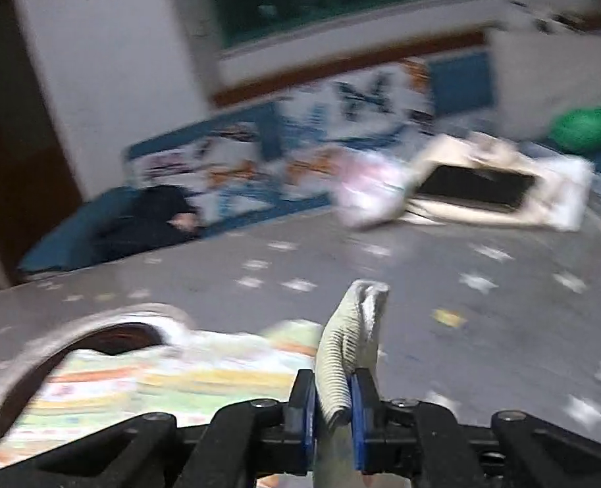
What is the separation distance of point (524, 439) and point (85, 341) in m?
0.598

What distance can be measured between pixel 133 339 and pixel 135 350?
29 millimetres

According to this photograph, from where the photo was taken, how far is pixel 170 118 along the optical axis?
221.5cm

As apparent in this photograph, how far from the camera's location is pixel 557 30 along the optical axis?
1.743 meters

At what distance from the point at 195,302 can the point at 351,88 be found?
58.73 inches

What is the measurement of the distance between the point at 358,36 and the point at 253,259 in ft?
7.063

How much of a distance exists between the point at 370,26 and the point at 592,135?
141.5 centimetres

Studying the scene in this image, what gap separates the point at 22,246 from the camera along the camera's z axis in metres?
2.783

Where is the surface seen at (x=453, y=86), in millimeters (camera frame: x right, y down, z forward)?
(610, -644, 1848)

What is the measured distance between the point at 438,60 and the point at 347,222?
1.494m

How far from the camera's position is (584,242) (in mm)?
439

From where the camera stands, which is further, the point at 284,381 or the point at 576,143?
the point at 576,143

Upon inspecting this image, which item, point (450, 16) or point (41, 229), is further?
point (41, 229)

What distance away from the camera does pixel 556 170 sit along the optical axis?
22.76 inches

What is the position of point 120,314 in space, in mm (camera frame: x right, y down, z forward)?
(-240, 92, 615)

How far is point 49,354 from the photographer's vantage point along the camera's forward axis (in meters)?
0.568

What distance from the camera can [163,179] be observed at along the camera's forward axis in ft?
6.697

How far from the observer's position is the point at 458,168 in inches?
24.24

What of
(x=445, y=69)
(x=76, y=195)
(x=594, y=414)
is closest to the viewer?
(x=594, y=414)

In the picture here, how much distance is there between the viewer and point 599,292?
361mm

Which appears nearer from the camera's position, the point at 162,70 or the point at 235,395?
the point at 235,395

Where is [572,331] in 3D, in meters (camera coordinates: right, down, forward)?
(0.210, 0.067, 0.333)

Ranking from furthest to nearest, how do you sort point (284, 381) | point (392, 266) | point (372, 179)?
point (372, 179) > point (392, 266) > point (284, 381)
